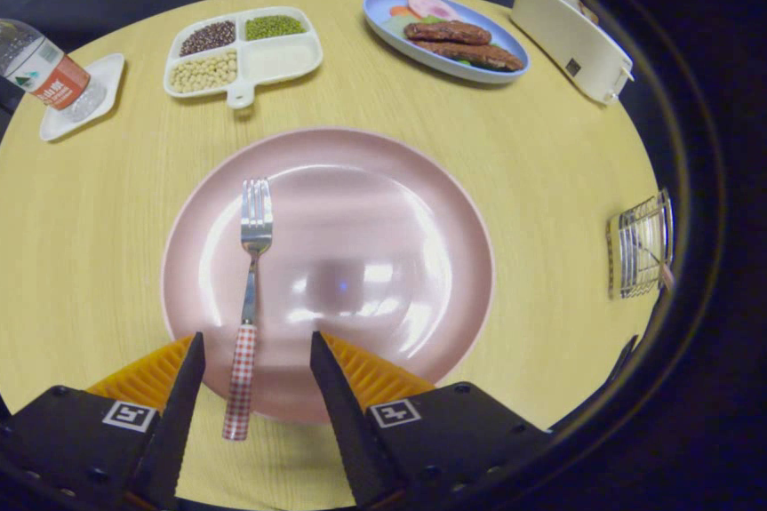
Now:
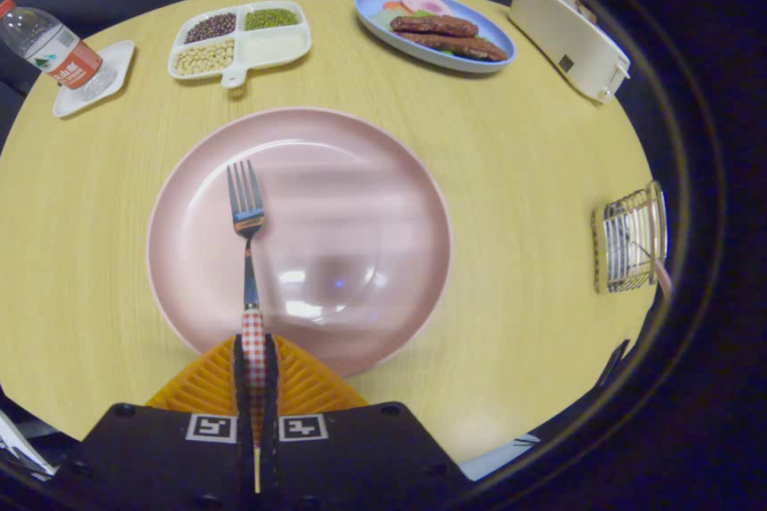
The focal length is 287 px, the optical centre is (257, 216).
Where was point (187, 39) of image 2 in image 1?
[183, 51]
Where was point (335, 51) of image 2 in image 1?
[347, 63]
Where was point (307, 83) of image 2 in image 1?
[321, 99]
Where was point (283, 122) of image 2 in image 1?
[303, 147]
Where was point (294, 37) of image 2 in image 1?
[302, 48]
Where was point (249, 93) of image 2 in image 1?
[257, 112]
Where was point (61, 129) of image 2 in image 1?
[50, 154]
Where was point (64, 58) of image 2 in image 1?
[47, 75]
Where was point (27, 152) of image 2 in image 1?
[16, 179]
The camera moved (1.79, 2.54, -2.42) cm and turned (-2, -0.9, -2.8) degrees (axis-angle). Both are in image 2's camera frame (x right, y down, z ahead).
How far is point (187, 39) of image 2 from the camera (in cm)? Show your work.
Match in image 1: (183, 51)
Lens distortion: too large to triangulate
Depth by eye ≈ 28.9 cm
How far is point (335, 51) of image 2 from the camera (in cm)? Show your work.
Match in image 1: (347, 63)
Lens distortion: too large to triangulate
Depth by eye ≈ 25.3 cm
